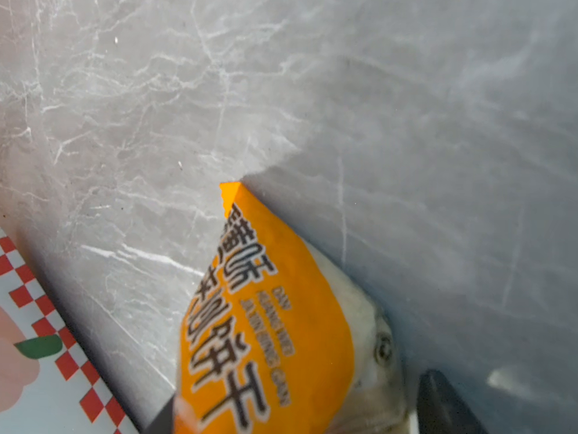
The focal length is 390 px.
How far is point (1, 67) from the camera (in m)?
0.22
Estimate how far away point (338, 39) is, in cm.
9.5
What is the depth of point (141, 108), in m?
0.15
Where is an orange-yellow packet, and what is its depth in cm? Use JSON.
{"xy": [274, 332], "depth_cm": 7.9}
